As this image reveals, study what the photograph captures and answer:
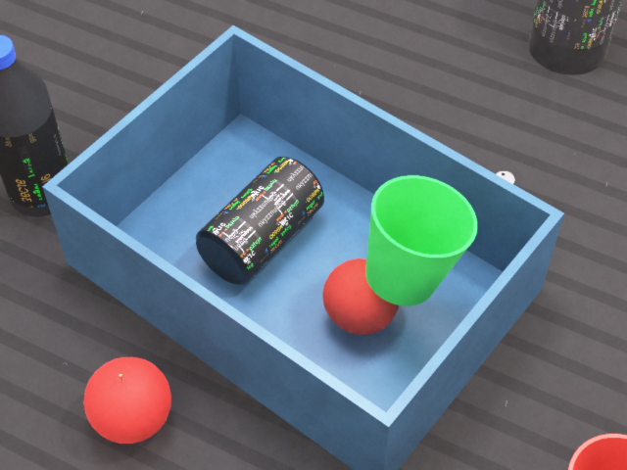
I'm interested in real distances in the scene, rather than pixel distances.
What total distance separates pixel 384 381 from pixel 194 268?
218mm

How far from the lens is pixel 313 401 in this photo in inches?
36.39

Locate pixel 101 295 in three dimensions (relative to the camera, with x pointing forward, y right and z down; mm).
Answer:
(1073, -203, 58)

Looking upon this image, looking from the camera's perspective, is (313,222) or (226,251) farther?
(313,222)

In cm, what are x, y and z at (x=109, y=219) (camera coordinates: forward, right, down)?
(110.0, -20.0, -1.5)

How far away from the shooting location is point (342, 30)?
1.282 meters

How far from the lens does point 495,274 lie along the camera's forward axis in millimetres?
1082

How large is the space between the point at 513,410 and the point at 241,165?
0.377 metres

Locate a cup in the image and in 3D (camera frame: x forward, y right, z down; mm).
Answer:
(419, 229), at (1002, 95, -5)

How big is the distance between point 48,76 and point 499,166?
0.502m

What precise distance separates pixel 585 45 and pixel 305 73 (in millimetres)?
328

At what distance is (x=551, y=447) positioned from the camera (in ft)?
3.211

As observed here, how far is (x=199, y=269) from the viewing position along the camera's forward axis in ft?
3.565

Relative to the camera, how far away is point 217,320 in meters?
0.940

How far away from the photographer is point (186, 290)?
3.085 feet

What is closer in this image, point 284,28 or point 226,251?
point 226,251

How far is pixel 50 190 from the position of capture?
0.996 m
